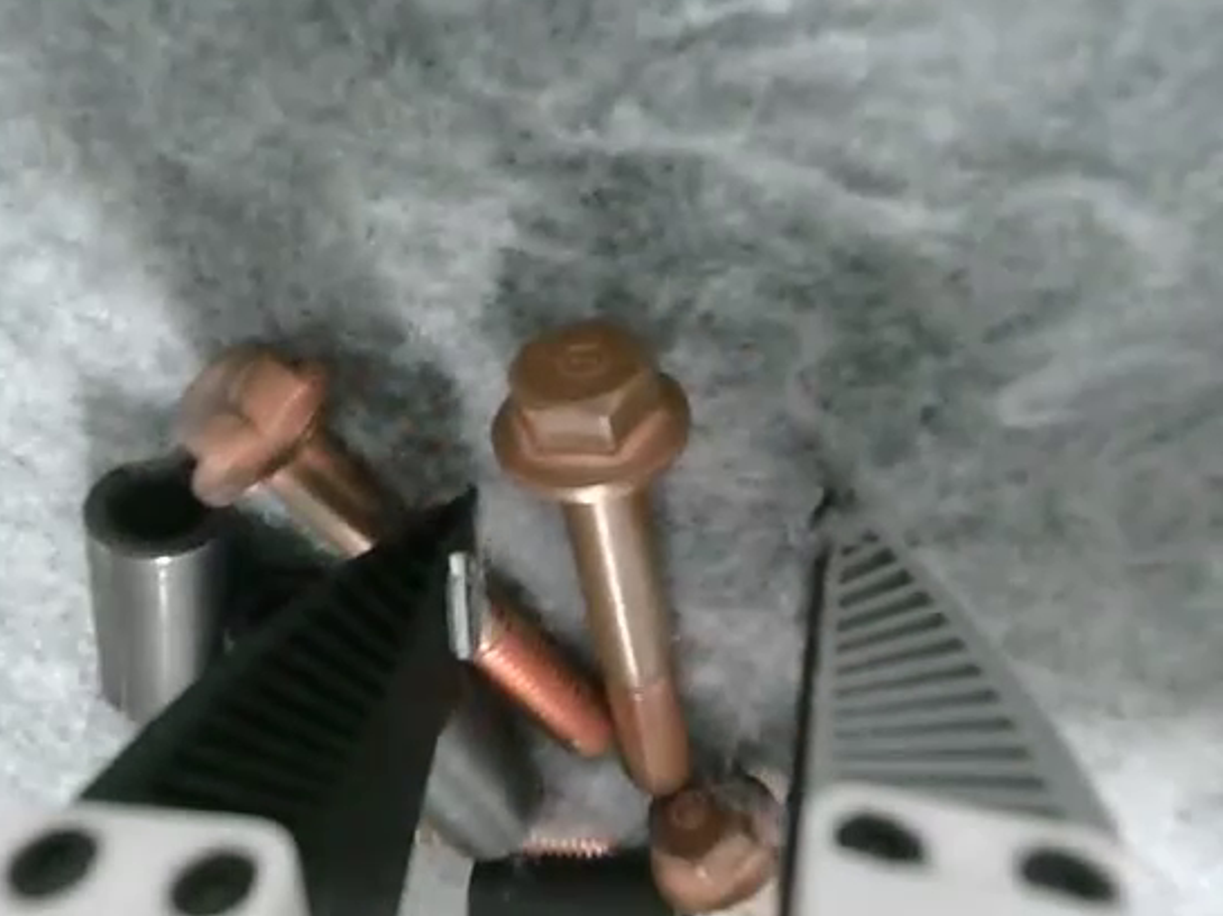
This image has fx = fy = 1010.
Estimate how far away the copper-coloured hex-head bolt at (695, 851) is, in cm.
14.9
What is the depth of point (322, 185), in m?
0.107
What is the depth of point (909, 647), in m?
0.092
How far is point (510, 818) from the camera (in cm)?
15.6
